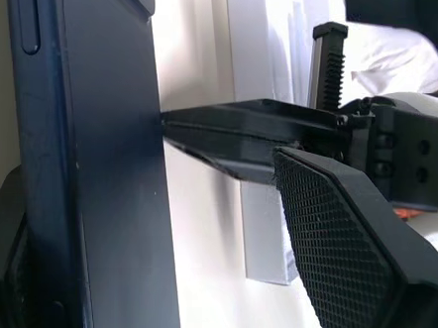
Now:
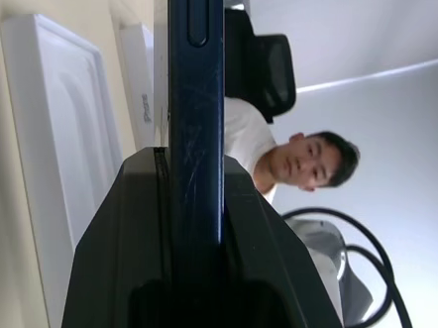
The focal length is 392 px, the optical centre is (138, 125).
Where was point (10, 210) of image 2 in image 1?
hidden
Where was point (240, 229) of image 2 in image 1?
on the gripper
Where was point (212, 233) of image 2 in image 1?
on the gripper
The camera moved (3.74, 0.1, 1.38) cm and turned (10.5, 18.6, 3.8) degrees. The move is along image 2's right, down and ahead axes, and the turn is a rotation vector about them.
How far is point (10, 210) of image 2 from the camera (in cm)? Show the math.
Same point in image 1: hidden, so can't triangulate
Depth by eye ≈ 17.4 cm
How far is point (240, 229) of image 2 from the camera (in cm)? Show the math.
Same point in image 1: it moves with the camera, so can't triangulate
Depth by eye ≈ 6.4 cm
